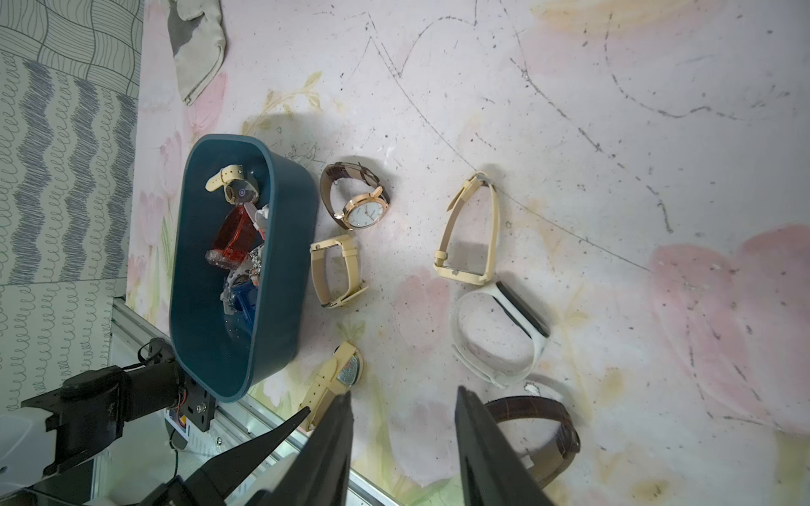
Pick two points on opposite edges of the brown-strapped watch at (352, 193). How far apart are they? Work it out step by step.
Physical size: about 6.7 cm
Opposite edges: (335, 163), (370, 225)
Size in pixels = sqrt((370 - 335)^2 + (225 - 163)^2) = 71 px
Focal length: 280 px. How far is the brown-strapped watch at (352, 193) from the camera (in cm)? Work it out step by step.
Depth = focal length * physical size / size in pixels = 280 * 6.7 / 71 = 26.4 cm
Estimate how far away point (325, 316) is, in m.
0.306
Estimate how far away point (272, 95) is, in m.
0.350
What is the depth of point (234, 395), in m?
0.272
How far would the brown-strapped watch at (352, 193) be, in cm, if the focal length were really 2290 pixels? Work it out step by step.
Depth = focal length * physical size / size in pixels = 2290 * 6.7 / 71 = 216.1 cm
